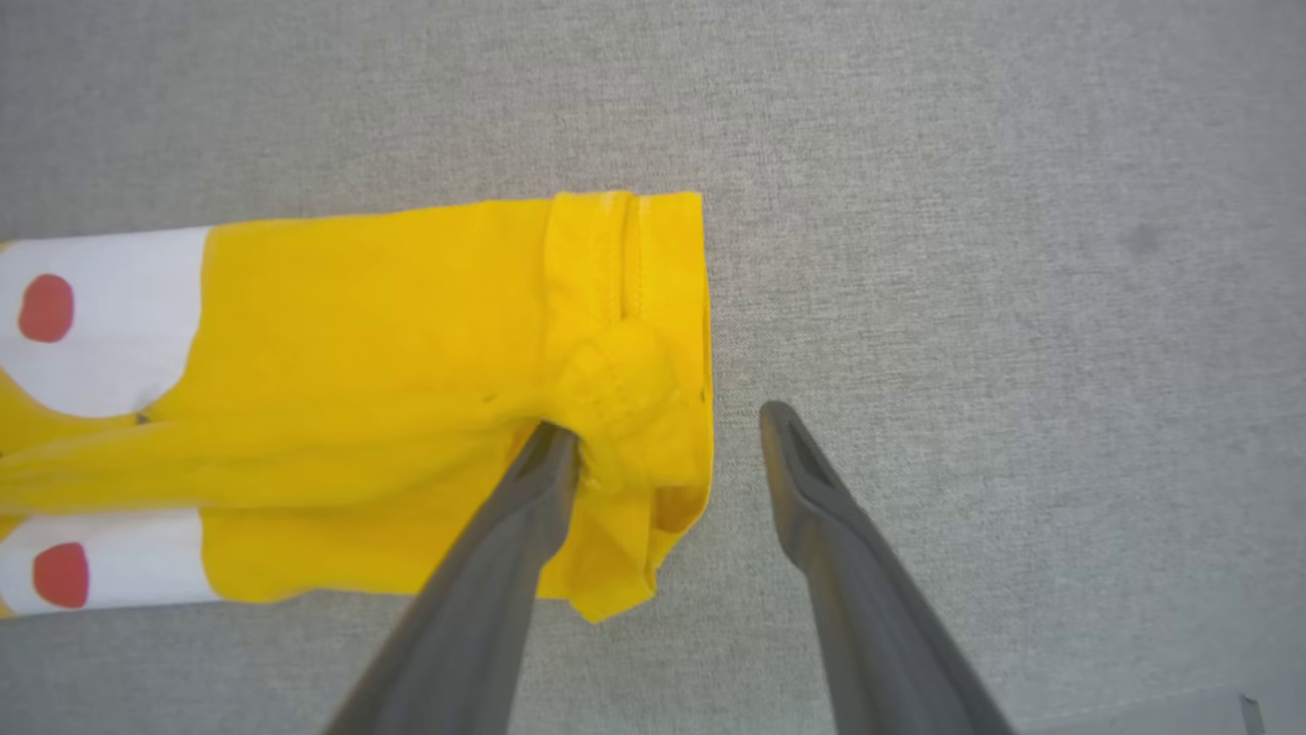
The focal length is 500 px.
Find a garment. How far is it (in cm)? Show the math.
Pixel: (283, 381)
Edges: (356, 216), (356, 589)
Apparent span = 589 - 216 = 373 px
Actual span ≈ 9.9 cm
Depth = focal length * actual span / apparent span = 500 * 9.9 / 373 = 13.3 cm
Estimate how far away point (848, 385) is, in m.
0.143
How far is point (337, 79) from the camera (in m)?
0.159
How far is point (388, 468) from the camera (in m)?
0.117
